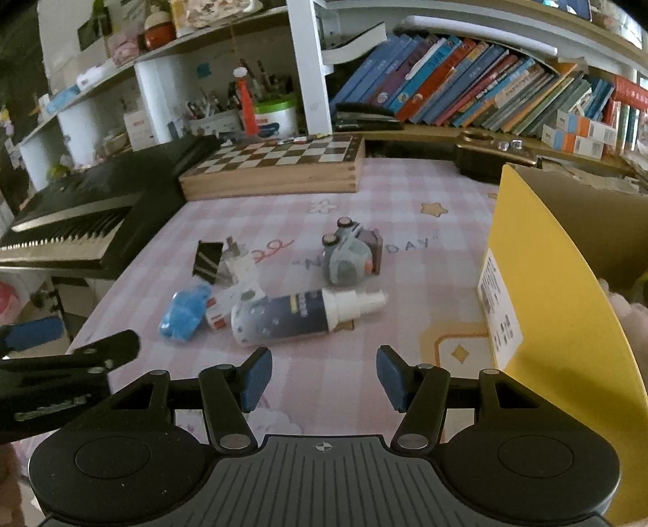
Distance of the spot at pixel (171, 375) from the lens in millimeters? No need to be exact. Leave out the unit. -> 216
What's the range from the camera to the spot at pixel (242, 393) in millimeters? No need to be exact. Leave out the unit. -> 92
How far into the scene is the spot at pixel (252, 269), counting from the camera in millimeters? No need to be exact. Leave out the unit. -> 290
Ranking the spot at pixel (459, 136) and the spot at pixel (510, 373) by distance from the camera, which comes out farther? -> spot at pixel (459, 136)
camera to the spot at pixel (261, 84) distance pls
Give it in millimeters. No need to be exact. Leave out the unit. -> 605
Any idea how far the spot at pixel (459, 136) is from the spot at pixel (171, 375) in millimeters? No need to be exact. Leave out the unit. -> 499
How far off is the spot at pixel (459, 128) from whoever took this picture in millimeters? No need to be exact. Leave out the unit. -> 496
